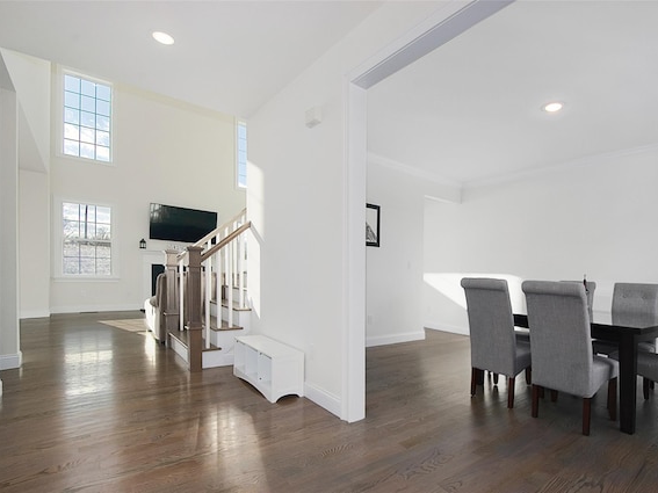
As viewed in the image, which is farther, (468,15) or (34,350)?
(34,350)

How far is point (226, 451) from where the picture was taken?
2020mm

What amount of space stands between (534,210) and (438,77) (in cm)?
327

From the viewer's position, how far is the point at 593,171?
15.1 feet

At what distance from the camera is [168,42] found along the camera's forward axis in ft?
8.93

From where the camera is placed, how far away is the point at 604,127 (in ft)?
12.2

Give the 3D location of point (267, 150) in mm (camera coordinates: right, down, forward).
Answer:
(-607, -958, 3627)

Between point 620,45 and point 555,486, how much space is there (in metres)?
2.75

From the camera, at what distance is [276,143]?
136 inches

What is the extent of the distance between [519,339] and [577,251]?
226 centimetres

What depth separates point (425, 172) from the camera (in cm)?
566

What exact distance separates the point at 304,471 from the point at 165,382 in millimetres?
1919

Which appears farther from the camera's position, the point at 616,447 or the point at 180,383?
the point at 180,383

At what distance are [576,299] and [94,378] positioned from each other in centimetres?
390

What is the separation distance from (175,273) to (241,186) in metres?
5.86

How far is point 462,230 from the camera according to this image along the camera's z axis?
6220 millimetres

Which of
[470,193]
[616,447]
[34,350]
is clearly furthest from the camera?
[470,193]

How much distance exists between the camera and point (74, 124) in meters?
8.00

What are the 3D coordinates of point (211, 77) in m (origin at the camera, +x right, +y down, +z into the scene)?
(-1.02, -1.48, 3.20)

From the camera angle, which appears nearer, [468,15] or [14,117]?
[468,15]

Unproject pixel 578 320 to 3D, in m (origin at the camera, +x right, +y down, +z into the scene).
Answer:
(1.62, 0.48, 2.30)

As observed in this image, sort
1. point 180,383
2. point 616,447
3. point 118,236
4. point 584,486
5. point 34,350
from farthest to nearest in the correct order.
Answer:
point 118,236
point 34,350
point 180,383
point 616,447
point 584,486

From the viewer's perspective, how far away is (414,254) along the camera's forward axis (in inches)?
221
